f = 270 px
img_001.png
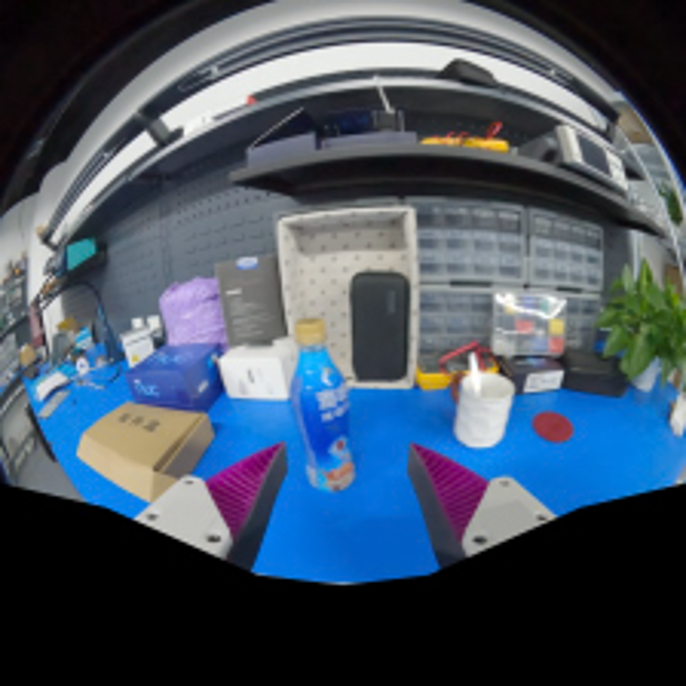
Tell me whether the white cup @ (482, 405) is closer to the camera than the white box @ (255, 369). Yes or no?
Yes.

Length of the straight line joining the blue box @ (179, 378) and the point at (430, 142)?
0.646 m.

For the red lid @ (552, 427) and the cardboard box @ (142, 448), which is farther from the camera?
The red lid.

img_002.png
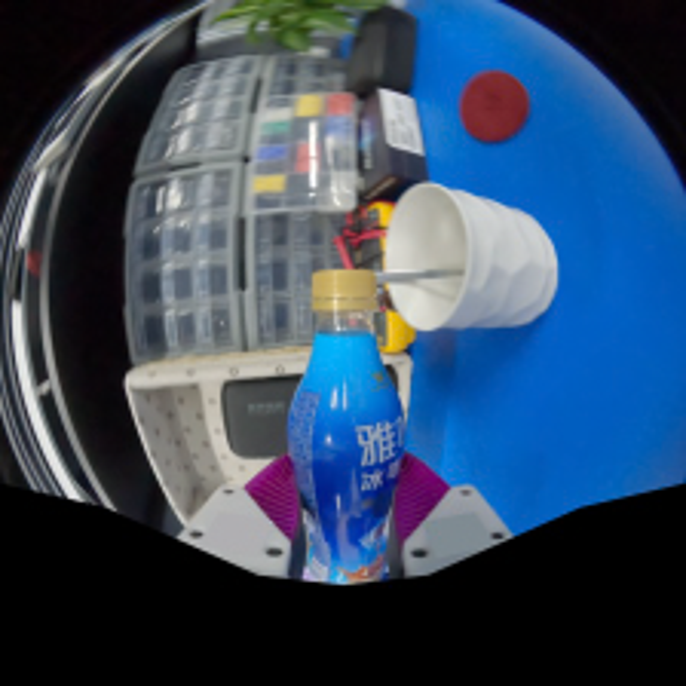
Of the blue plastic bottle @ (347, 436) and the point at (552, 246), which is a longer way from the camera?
The point at (552, 246).

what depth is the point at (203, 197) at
0.288 m.

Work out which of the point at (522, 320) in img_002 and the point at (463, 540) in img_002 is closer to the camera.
The point at (463, 540) in img_002.

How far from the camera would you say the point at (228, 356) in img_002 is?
0.310 m.

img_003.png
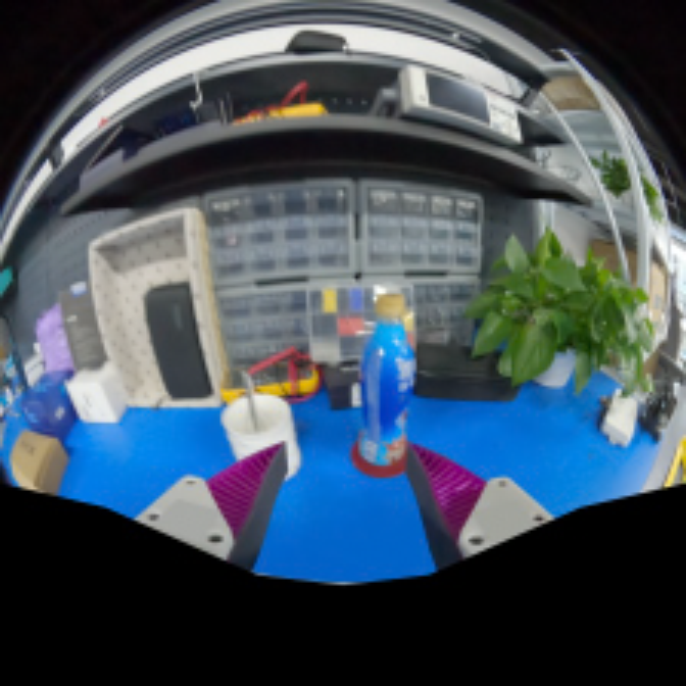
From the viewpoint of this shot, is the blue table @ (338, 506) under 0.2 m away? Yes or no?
No.

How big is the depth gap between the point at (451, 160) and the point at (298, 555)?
0.214 m.

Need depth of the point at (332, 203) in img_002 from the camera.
0.290 m.

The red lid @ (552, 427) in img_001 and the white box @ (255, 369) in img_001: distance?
0.569 m.

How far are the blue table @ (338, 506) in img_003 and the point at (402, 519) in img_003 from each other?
0.076 m.

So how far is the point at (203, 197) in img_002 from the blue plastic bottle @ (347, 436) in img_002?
0.360 m.

